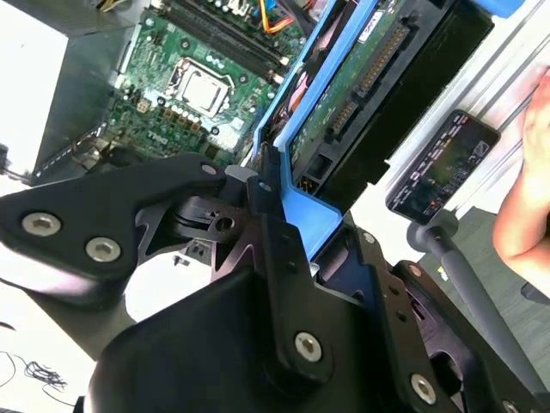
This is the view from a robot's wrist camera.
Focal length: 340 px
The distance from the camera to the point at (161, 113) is 42.6 centimetres.
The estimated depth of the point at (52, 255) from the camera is 6.1 centimetres.
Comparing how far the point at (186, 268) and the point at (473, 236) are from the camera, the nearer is the point at (186, 268).
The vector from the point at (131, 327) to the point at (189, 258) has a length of 29.3 centimetres.
